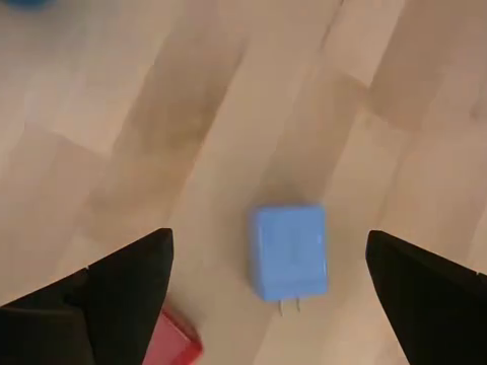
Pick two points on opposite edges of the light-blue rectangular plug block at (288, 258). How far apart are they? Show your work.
True size ≈ 5.8 cm
Endpoints: (286, 206), (290, 299)
Size in the image = √((290 - 286)² + (299 - 206)²) = 93 px
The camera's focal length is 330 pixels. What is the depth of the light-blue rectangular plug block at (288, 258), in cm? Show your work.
Distance = focal length · true size / size in the image = 330 · 5.8 / 93 = 20.6 cm
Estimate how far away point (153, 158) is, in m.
0.207
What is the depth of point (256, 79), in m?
0.223
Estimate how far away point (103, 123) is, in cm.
19.9
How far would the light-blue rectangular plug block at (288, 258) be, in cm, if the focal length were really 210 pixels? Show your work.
Distance = focal length · true size / size in the image = 210 · 5.8 / 93 = 13.1 cm
